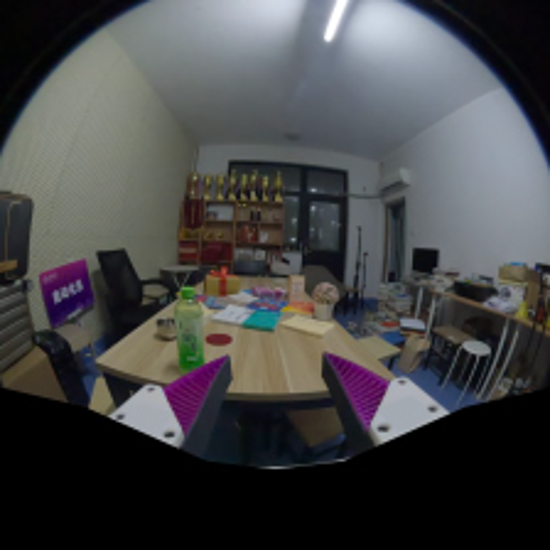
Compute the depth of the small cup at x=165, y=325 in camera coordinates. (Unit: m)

0.611 m

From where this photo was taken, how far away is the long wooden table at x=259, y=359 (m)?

0.563 m

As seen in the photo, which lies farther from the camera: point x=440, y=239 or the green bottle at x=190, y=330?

Point x=440, y=239

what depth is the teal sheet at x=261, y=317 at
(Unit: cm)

85.8 cm

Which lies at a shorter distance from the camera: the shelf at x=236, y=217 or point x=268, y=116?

Point x=268, y=116

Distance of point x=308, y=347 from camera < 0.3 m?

No

